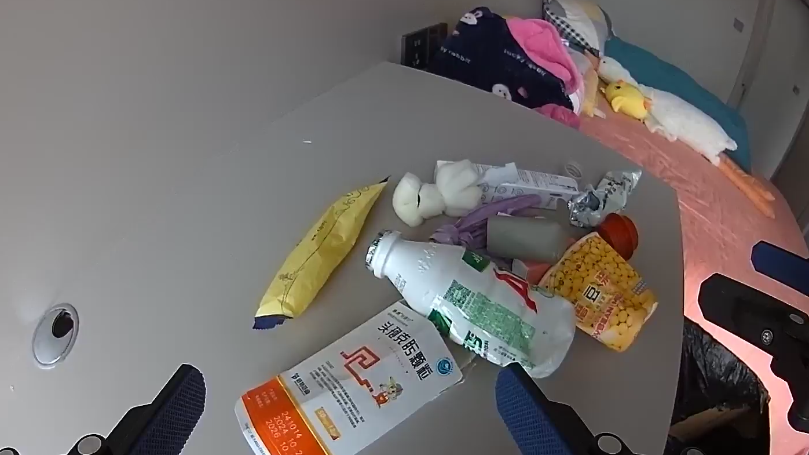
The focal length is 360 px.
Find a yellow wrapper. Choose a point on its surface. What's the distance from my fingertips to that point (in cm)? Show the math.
Where the fingertips would meet: at (353, 369), depth: about 13.1 cm
Yellow wrapper: at (329, 241), depth: about 25.1 cm
Ahead = object depth - fingertip depth = 25.1 - 13.1 = 12.0 cm
Right of the fingertips: about -1.7 cm
Down from the fingertips: about -5.9 cm
Straight-line distance = sqrt(ahead^2 + right^2 + down^2) = sqrt(12.0^2 + (-1.7)^2 + (-5.9)^2) = 13.5 cm
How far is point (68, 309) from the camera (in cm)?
24.8
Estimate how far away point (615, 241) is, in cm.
24.4
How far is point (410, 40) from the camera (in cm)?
52.1
